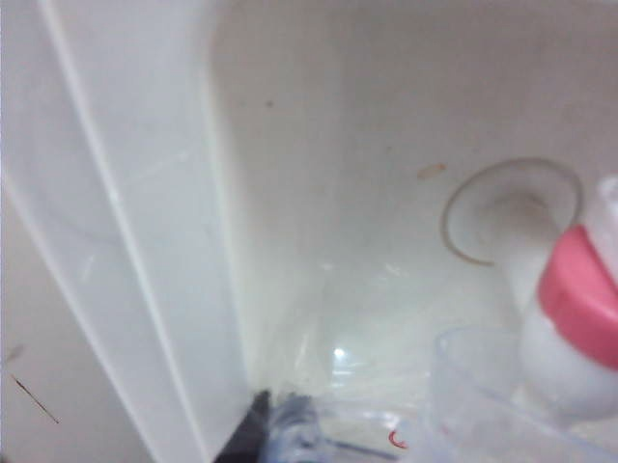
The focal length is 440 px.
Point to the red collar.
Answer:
(579,300)

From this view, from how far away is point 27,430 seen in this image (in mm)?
194

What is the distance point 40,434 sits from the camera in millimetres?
195
